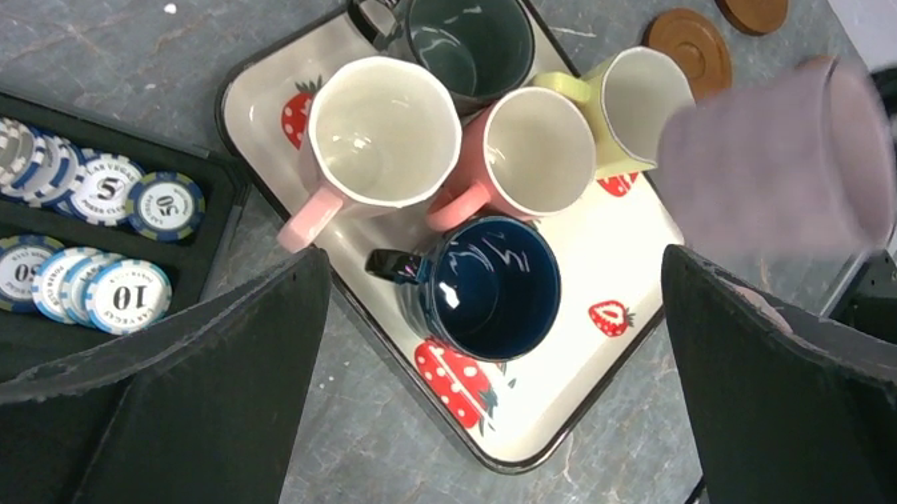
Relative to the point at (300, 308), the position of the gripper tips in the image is higher.
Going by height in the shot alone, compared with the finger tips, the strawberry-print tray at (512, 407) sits lower.
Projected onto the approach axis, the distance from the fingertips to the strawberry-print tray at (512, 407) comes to 3 inches.
